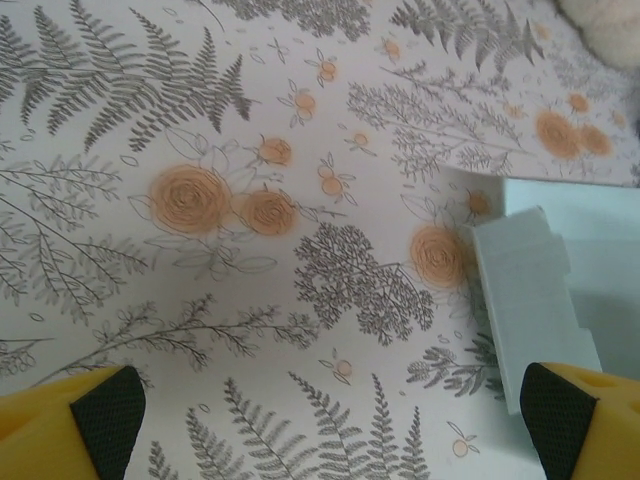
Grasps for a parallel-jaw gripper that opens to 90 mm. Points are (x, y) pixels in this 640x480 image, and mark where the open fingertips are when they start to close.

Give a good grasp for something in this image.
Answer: [[487, 215], [541, 373]]

